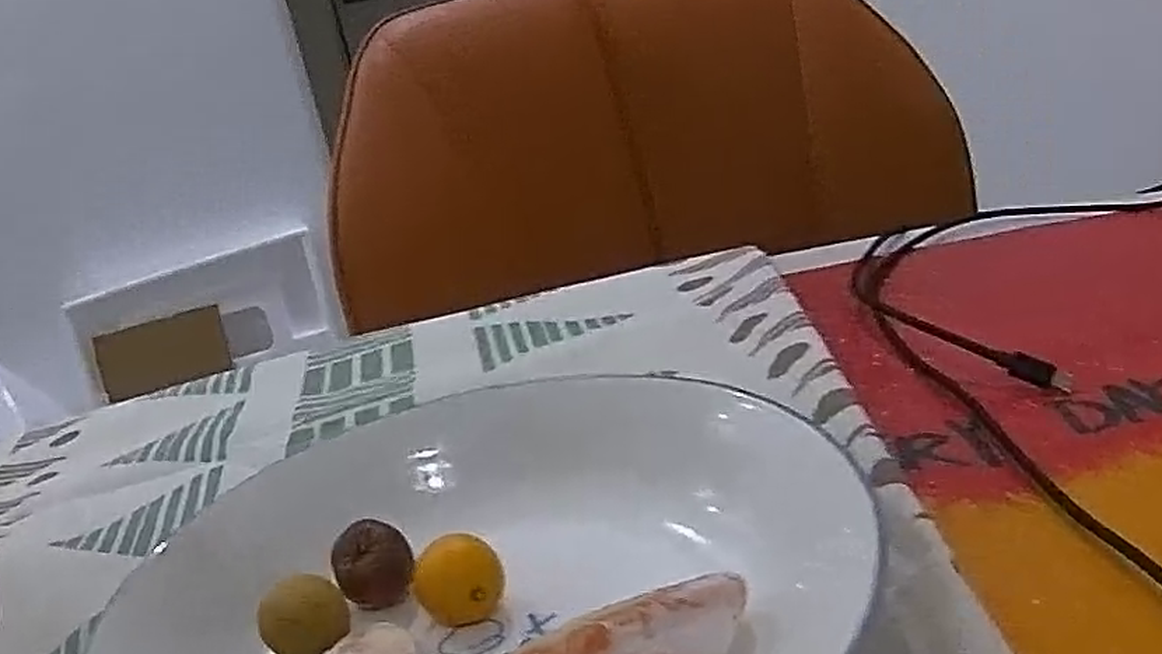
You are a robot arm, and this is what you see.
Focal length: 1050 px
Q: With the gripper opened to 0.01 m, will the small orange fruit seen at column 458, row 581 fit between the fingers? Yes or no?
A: No
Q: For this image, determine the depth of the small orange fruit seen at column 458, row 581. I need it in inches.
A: 11.0
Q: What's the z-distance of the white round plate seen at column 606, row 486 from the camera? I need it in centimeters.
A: 30.9
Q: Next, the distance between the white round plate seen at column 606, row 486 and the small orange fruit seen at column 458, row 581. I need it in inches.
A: 2.2
